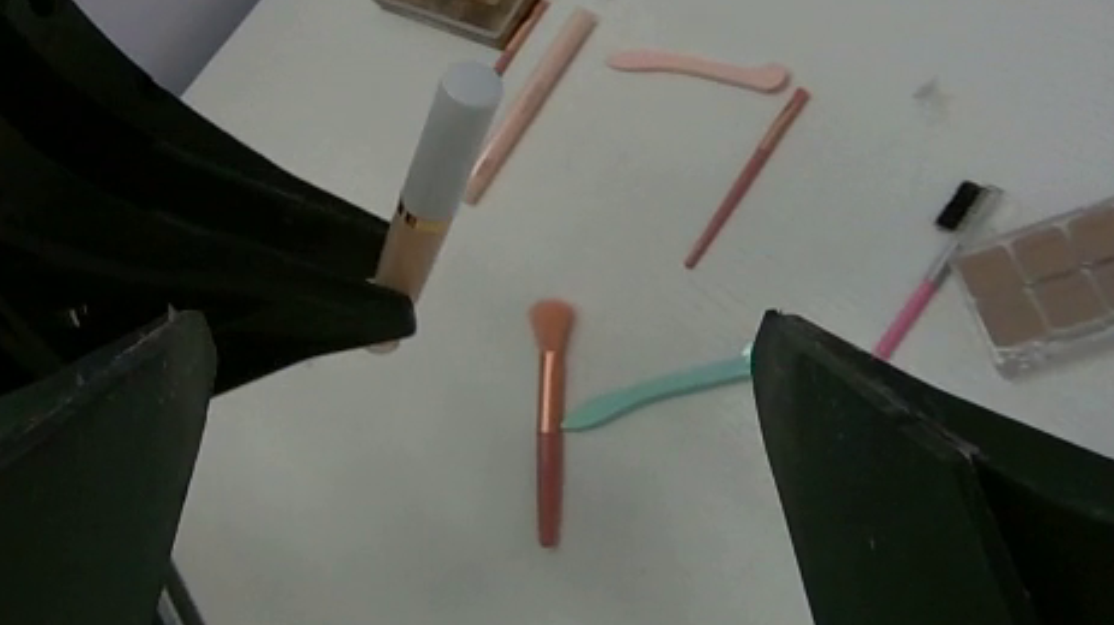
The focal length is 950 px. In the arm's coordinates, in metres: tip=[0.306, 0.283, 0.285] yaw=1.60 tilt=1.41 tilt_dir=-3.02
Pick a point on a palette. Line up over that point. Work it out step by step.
Palette: pixel (1107, 270)
Going straight down, the gripper lands at: (858, 570)
Error right in the image ≈ 0.111 m
Error up in the image ≈ 0.096 m
Image right, in the arm's axes = (cos(yaw), sin(yaw)) = (cos(1.60), sin(1.60)) = (-0.029, 1.000)
Image up, in the arm's axes = (-sin(yaw), cos(yaw)) = (-1.000, -0.029)
Move = error right × image right + error up × image up = 0.111 × (-0.029, 1.000) + 0.096 × (-1.000, -0.029) = (-0.099, 0.108) m
New position = tip + move = (0.306, 0.283) + (-0.099, 0.108) = (0.207, 0.391) m
Distance to move = √((-0.099)² + 0.108²) = 0.147 m
Lined up before moving (within 0.02 m)? 0.147 ≥ 0.02, so no
